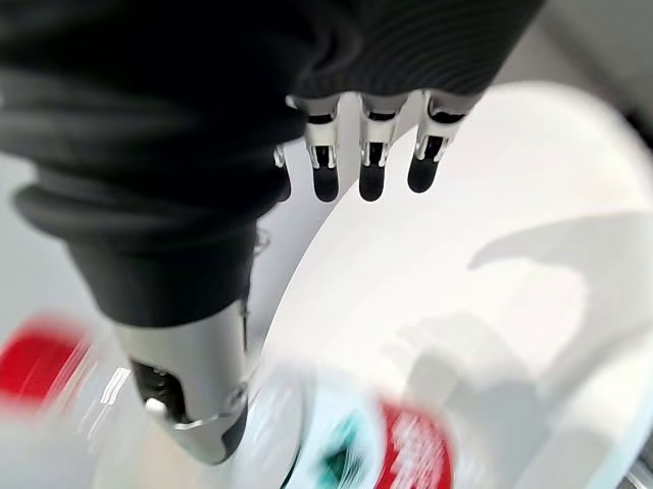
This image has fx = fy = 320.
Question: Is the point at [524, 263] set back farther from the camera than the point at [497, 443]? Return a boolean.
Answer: true

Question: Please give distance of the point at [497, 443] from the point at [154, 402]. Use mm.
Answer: Measured in 3D, the distance from the point at [497, 443] to the point at [154, 402] is 184 mm.

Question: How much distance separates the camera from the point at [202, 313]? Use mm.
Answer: Seen from the camera, the point at [202, 313] lies at a depth of 68 mm.

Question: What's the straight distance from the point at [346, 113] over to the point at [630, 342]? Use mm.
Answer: Measured point to point, the point at [346, 113] and the point at [630, 342] are 610 mm apart.

